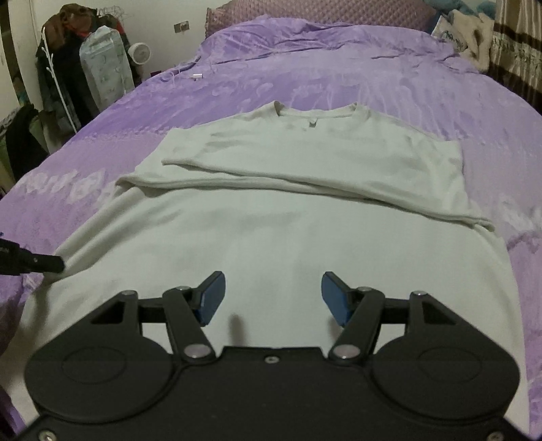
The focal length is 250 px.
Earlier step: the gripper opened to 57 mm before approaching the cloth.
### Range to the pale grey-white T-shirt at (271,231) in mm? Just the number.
218

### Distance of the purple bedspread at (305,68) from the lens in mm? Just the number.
701

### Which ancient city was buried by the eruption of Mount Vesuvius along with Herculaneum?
Pompeii was buried by the eruption along with Herculaneum.

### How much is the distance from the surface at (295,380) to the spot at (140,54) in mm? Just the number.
2439

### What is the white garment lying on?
the purple bedspread

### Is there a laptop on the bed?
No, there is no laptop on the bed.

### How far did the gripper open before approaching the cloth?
57 mm

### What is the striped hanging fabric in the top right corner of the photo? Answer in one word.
curtain

